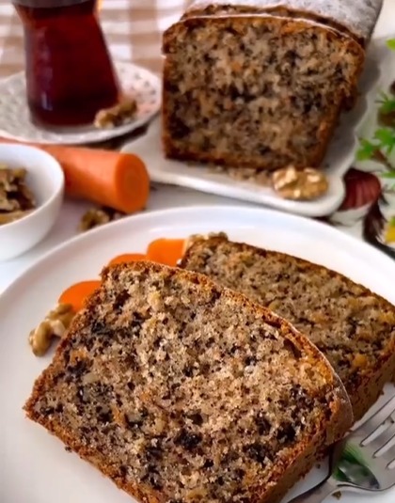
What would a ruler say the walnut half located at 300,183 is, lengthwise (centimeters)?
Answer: A ruler laid along the walnut half located at 300,183 would read about 2.9 centimeters.
